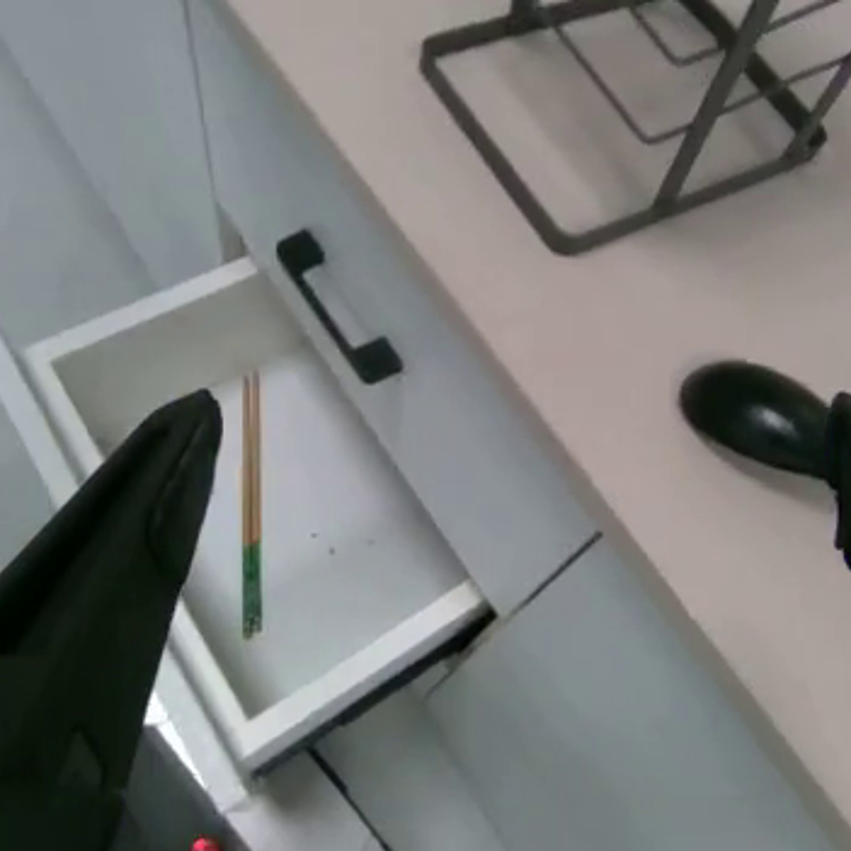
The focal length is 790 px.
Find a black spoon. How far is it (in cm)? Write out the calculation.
Location: (747, 408)
Edge pixels: (745, 456), (773, 371)
Size in pixels = √((773 - 745)² + (456 - 371)²) = 89 px
Actual size ≈ 2.9 cm
Depth = focal length × actual size / size in pixels = 790 × 2.9 / 89 = 25.7 cm
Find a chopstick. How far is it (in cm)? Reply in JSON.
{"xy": [250, 379], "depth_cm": 67.0}
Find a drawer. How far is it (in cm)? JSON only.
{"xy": [478, 469], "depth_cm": 38.4}
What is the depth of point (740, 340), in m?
0.281
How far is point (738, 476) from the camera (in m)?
0.258
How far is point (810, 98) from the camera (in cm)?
33.3
